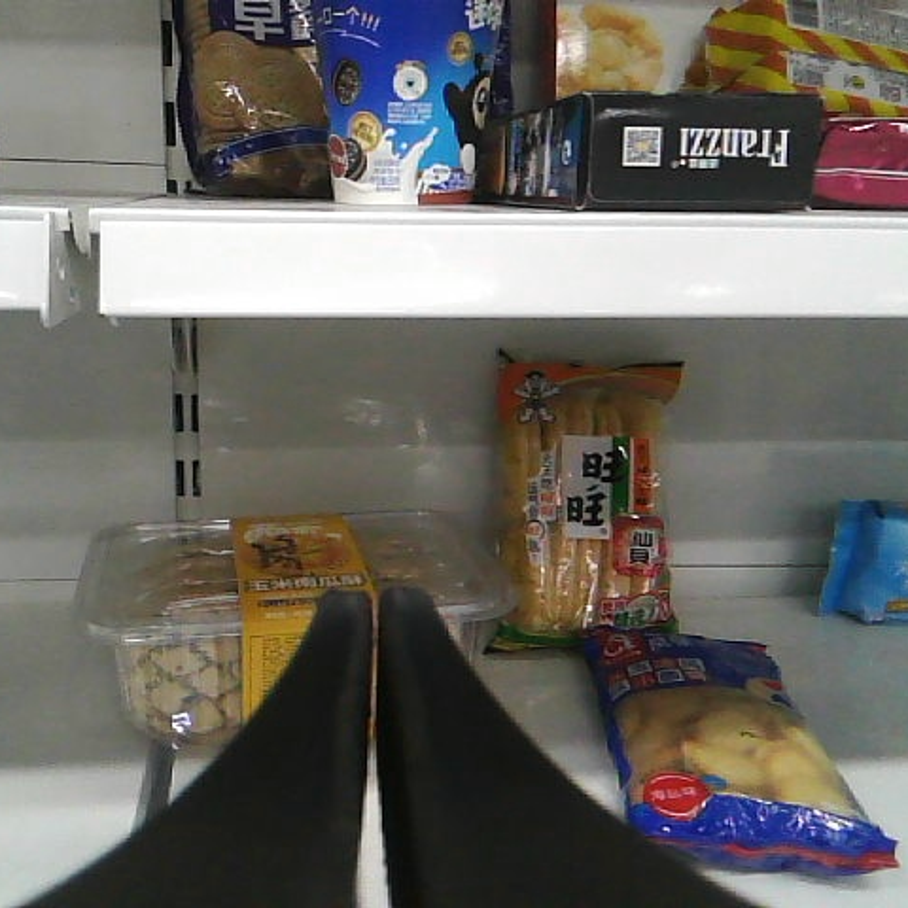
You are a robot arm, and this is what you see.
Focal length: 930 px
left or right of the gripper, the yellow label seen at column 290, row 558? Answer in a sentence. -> To center on the yellow label seen at column 290, row 558, the arm must translate left.
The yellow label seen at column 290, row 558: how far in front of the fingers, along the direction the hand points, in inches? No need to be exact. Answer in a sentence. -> The axial distance from the jaws to the yellow label seen at column 290, row 558 is 15 in.
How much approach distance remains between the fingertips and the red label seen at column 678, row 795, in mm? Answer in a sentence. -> The gripper's remaining advance to be level with the red label seen at column 678, row 795 is 243 mm.
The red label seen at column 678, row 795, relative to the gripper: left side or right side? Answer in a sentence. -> Horizontally, the red label seen at column 678, row 795 is offset from the gripper to the right.
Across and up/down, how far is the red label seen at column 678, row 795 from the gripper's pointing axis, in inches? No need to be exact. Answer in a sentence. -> The sideways and vertical offset from the gripper's axis to the red label seen at column 678, row 795 is 6 in right and 10 in down.
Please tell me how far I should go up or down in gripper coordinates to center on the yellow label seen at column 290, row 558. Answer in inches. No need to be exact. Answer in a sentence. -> The up/down move of the end effector in its own frame that lines it up with the yellow label seen at column 290, row 558 is 8 in down.
